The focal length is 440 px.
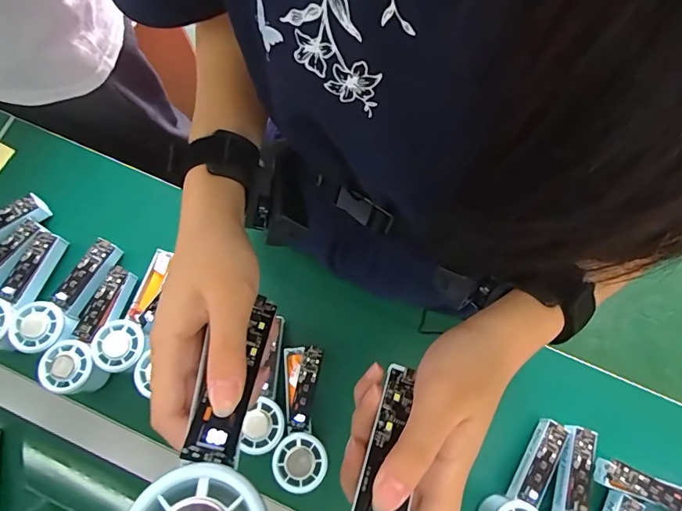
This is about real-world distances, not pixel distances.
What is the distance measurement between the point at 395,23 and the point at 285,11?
0.161ft

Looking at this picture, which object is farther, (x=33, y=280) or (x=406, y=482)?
(x=33, y=280)

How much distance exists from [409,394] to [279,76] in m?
0.179

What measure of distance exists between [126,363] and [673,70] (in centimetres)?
51.0

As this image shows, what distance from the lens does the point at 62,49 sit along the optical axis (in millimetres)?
563

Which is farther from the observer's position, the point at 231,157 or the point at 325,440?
the point at 325,440

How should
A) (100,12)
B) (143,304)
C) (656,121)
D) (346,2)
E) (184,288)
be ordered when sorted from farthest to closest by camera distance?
(100,12)
(143,304)
(184,288)
(346,2)
(656,121)

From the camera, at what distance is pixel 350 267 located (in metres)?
0.399

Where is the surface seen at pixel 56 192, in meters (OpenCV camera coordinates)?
(-0.415, -0.092, 0.637)

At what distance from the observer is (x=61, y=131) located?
25.34 inches

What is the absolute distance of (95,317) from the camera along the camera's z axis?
19.60 inches

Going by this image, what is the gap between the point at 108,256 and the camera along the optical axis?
0.529 metres

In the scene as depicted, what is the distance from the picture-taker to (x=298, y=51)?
0.197 metres

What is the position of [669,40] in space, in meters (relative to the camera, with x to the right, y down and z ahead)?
(0.095, -0.062, 0.126)

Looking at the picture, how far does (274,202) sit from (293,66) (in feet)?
0.346

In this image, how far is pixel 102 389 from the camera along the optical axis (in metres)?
0.529

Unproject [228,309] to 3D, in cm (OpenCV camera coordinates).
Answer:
(-5.6, 2.7, 22.0)

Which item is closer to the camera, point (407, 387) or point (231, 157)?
point (407, 387)

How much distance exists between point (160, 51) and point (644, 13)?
805 millimetres

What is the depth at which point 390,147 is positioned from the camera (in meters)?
0.226

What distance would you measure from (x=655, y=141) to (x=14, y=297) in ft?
1.992

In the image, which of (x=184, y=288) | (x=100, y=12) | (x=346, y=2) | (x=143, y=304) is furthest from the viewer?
(x=100, y=12)

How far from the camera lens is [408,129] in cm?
21.0
